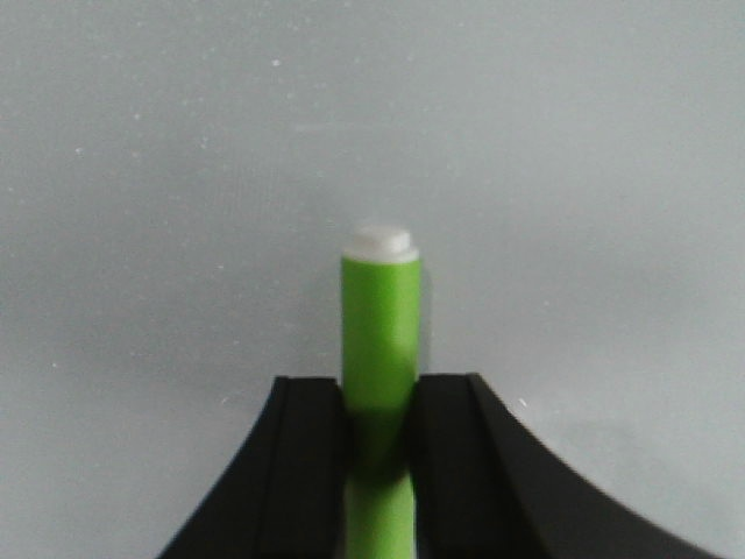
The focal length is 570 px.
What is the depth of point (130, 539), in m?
0.133
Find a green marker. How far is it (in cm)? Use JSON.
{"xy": [381, 256], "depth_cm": 9.8}
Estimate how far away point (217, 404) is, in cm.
12.6
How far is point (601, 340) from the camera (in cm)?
12.1
